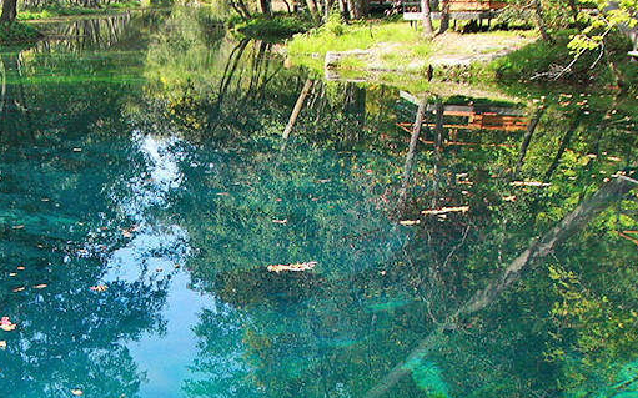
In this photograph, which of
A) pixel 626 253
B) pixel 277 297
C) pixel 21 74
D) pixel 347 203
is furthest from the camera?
pixel 21 74

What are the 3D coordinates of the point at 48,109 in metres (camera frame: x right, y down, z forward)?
(-6.28, -2.11, 19.85)

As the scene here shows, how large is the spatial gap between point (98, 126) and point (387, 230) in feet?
29.9

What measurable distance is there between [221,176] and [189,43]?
3217 centimetres

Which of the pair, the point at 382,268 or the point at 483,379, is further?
the point at 382,268

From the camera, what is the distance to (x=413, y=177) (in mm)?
13547

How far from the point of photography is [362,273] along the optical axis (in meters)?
8.95

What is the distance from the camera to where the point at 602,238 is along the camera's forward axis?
10480mm

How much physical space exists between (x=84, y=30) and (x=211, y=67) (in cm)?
2625

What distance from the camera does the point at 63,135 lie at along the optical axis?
16.6 metres

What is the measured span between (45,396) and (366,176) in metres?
8.25

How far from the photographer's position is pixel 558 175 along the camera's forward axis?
13935mm

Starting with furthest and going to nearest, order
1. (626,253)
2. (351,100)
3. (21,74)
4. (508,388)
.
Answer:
(21,74) > (351,100) > (626,253) > (508,388)

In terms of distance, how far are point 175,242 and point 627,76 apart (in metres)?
16.5

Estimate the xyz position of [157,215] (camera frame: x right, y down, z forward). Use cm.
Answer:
(-209, 20, 1114)

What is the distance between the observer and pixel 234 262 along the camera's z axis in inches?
366

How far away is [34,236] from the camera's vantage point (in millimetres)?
9866

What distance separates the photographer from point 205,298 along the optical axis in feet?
26.7

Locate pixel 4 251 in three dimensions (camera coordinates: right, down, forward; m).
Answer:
(-3.47, 0.56, 9.22)

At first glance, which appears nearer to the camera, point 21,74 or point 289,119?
point 289,119

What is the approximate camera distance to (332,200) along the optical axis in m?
12.0

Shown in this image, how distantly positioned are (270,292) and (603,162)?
27.0 ft
